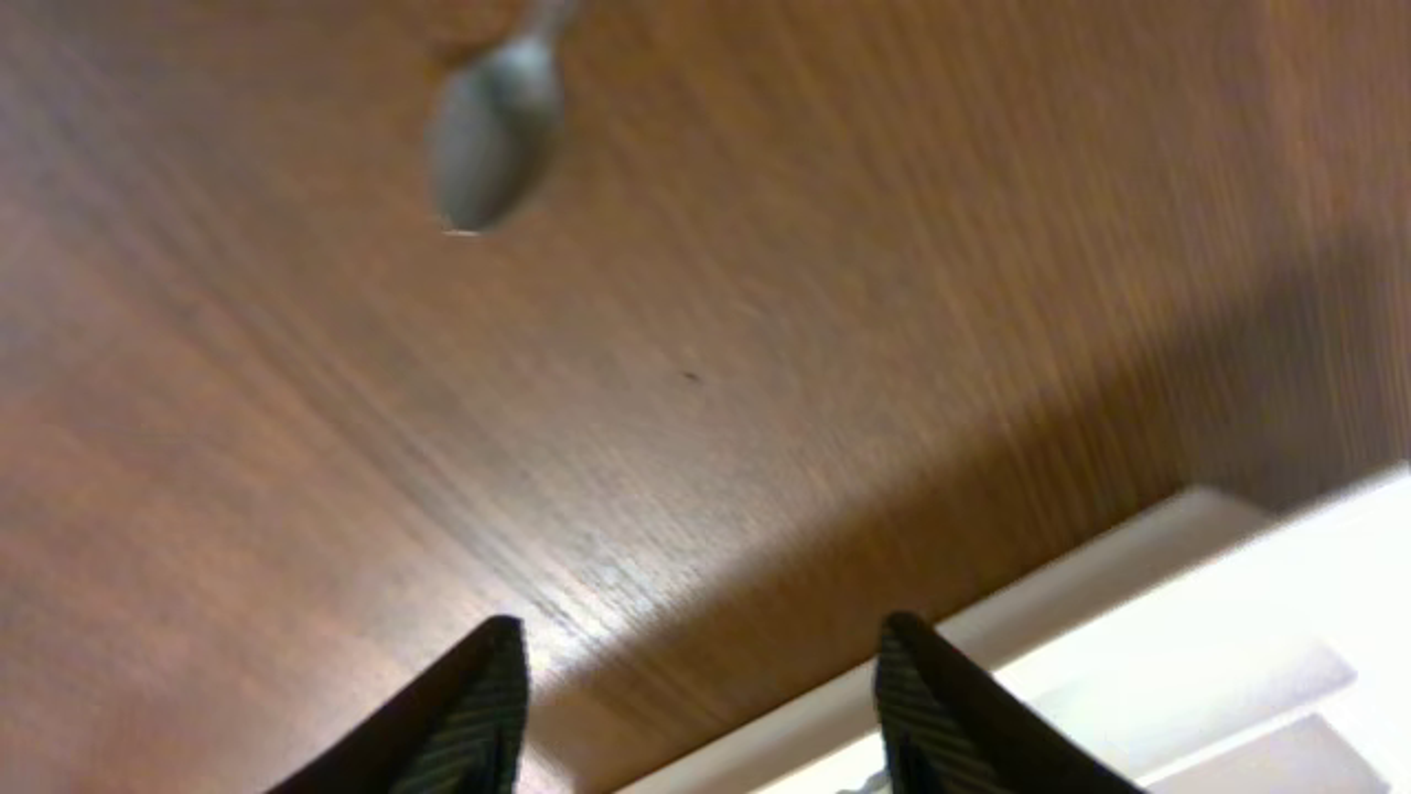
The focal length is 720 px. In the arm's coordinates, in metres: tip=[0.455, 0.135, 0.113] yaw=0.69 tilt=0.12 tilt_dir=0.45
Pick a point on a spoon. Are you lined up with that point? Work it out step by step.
Spoon: pixel (497, 122)
Going straight down, the gripper lands at: (656, 319)
Gap right in the picture ≈ -0.038 m
Gap up in the picture ≈ 0.052 m
Picture right, in the arm's axes = (cos(yaw), sin(yaw)) = (cos(0.69), sin(0.69)) = (0.771, 0.637)
Picture up, in the arm's axes = (-sin(yaw), cos(yaw)) = (-0.637, 0.771)
Move = gap right × picture right + gap up × picture up = -0.038 × (0.771, 0.637) + 0.052 × (-0.637, 0.771) = (-0.062, 0.016) m
Target = tip + move = (0.455, 0.135) + (-0.062, 0.016) = (0.393, 0.151) m
Distance to move = √((-0.062)² + 0.016²) = 0.064 m
Lined up (within 0.02 m)? 0.064 ≥ 0.02, so no
